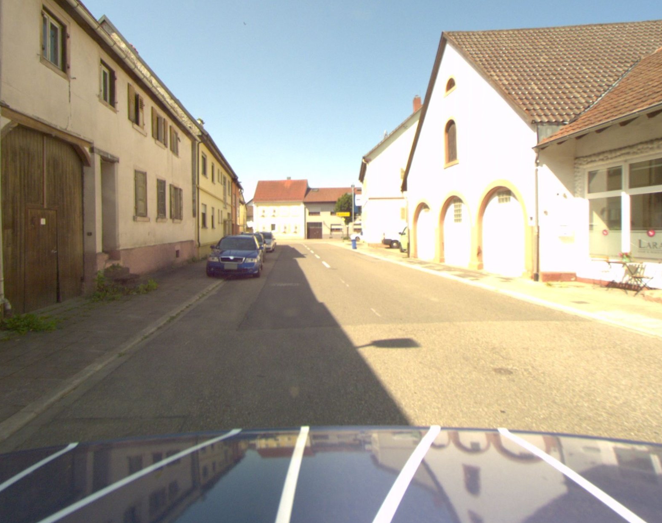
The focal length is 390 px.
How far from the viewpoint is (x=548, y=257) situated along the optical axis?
11421 millimetres

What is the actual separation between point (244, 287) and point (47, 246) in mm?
5452

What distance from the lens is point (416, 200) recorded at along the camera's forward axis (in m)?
20.8

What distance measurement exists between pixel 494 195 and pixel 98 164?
12.6m

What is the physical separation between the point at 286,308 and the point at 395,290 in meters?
3.63

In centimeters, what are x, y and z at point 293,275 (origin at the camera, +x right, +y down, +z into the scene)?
(-147, 50, 1459)

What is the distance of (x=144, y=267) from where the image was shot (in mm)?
11779

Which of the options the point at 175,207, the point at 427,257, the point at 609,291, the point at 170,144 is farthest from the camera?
the point at 427,257

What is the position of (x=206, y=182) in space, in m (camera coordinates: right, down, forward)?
(-7.45, -4.70, 22.12)

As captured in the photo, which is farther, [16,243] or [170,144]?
[170,144]

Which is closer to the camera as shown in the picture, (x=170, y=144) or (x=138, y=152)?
(x=138, y=152)

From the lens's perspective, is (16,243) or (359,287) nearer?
(16,243)

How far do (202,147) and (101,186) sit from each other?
12.0 metres

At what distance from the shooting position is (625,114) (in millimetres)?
8979

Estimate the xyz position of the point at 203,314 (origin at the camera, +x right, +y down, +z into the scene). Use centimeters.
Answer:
(-266, 108, 788)

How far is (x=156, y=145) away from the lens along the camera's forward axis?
507 inches

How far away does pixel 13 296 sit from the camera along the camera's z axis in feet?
20.7

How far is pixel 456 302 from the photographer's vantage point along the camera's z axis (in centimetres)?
921

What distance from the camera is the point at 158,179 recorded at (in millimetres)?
13300

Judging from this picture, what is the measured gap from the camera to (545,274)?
11486 mm

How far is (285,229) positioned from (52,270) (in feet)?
214

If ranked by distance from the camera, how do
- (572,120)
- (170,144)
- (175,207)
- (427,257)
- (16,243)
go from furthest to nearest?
(427,257), (175,207), (170,144), (572,120), (16,243)

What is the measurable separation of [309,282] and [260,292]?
2.21 metres
